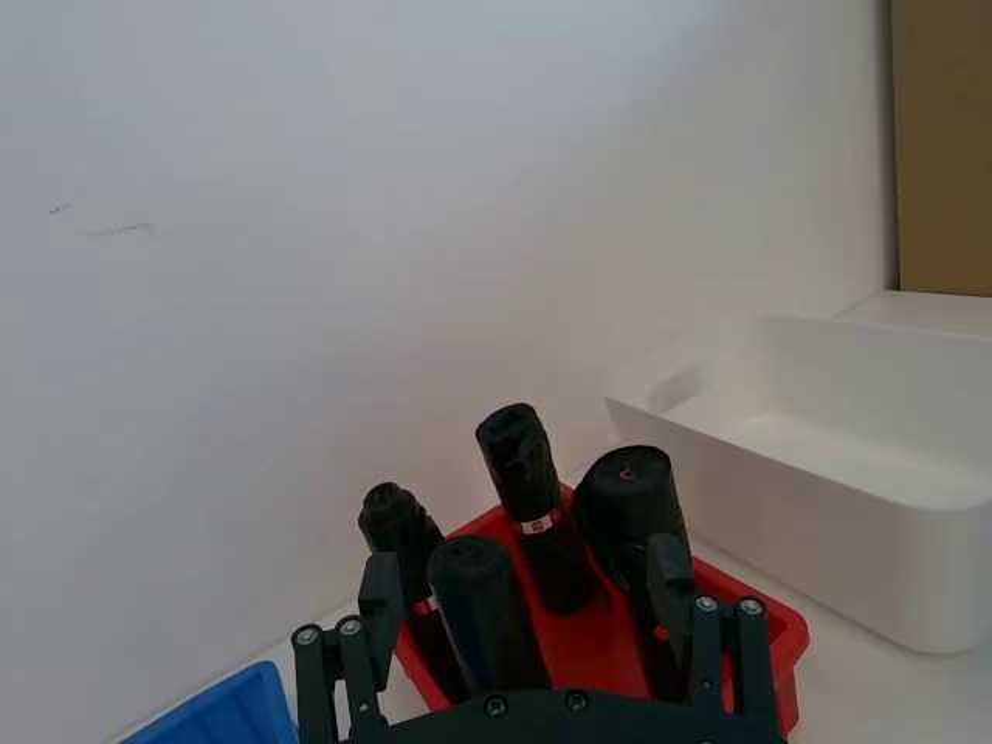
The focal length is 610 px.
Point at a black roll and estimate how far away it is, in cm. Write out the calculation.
Position in the image: (473, 580)
Edges: (448, 631), (526, 603)
Size in the image = √((526 - 448)² + (631 - 603)²) = 83 px
Real size ≈ 3.8 cm
Depth = focal length × real size / size in the image = 610 × 3.8 / 83 = 27.9 cm
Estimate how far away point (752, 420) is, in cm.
60.8
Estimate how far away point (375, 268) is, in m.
0.503
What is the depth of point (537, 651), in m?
0.300
